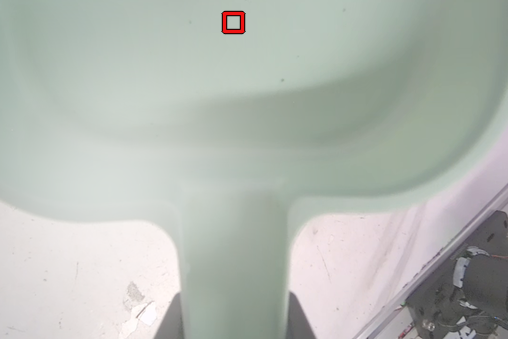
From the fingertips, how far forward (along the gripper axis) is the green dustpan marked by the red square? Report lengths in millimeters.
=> Roughly 34 mm.
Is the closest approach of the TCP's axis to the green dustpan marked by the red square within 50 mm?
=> no
